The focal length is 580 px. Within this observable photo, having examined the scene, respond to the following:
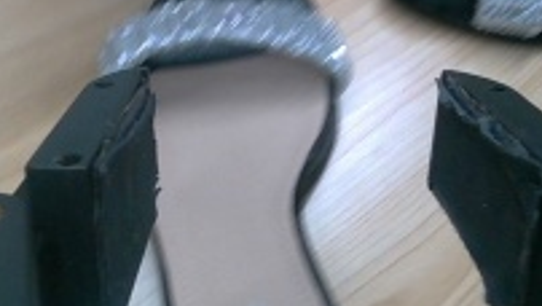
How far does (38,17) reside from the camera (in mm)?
261

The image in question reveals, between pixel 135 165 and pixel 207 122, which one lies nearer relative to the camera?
pixel 135 165

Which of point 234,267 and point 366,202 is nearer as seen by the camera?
point 234,267

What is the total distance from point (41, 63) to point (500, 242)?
21.5 cm

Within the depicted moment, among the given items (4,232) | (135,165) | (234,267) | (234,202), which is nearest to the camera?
(4,232)

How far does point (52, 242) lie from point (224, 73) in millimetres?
173

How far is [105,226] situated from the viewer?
0.265 ft

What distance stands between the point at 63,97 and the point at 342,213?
0.410 ft

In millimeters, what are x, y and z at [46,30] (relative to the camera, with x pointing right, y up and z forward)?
(-101, 55, 258)

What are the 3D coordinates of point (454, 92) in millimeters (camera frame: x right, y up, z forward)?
(34, 11, 108)

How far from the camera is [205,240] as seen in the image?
0.189 metres

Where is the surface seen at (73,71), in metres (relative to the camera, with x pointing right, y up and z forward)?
(-0.086, 0.036, 0.249)

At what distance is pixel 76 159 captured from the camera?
0.259 ft

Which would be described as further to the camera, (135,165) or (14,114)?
(14,114)

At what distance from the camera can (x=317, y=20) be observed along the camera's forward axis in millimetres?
238

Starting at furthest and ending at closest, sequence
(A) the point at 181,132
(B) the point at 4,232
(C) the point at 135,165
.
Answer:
1. (A) the point at 181,132
2. (C) the point at 135,165
3. (B) the point at 4,232

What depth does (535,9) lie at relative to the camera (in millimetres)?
262

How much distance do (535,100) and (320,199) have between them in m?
0.115

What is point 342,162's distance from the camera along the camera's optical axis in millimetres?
242

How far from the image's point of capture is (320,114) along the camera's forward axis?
0.235 meters

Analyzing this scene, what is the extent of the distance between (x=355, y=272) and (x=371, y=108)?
0.074 m

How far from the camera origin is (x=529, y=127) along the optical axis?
8.9 centimetres

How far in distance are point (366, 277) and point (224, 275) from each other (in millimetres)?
66
